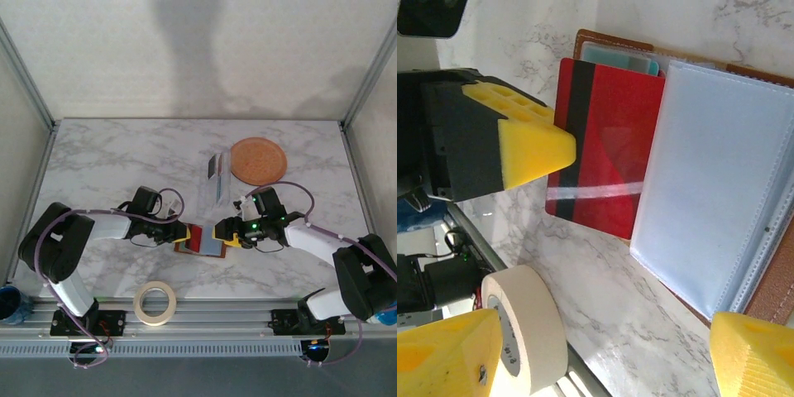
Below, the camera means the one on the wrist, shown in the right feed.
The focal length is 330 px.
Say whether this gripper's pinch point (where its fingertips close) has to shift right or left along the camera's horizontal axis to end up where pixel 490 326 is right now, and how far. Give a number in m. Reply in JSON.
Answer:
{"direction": "left", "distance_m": 0.031}

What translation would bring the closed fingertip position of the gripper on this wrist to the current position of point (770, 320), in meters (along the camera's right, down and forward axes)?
(0.062, 0.009, 0.025)

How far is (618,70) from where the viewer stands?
0.145m

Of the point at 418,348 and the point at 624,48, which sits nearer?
the point at 418,348

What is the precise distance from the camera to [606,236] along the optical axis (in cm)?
20.7

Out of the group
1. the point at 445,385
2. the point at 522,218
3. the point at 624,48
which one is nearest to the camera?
the point at 445,385

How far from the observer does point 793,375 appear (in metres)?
0.057

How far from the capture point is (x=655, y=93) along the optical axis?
0.465ft

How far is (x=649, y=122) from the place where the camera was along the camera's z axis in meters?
0.147

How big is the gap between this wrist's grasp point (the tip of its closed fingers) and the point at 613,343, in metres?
0.142

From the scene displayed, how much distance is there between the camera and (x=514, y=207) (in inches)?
12.80

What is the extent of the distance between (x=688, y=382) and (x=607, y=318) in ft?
0.224

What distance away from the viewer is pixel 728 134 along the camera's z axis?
0.374 feet

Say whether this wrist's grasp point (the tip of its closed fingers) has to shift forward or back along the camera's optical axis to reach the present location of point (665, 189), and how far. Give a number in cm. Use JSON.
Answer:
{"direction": "forward", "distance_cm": 5.2}

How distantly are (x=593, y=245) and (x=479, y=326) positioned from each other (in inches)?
5.66

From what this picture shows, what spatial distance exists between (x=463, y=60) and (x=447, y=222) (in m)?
0.317

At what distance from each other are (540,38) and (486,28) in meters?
0.109

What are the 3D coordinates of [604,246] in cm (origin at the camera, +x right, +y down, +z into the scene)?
(0.6, 3.1, 21.1)

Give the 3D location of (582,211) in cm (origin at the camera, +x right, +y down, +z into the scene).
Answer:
(-0.7, 0.7, 17.9)

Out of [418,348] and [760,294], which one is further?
[760,294]

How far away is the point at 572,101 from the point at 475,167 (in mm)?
57

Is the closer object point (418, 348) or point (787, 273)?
point (418, 348)

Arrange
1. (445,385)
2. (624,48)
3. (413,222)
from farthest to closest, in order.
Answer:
(413,222), (624,48), (445,385)

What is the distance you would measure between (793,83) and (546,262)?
0.231 meters

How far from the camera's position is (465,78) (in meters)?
0.177

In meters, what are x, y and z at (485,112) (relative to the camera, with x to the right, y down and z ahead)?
(-0.050, -0.039, 0.149)

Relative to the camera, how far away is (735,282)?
0.406 ft
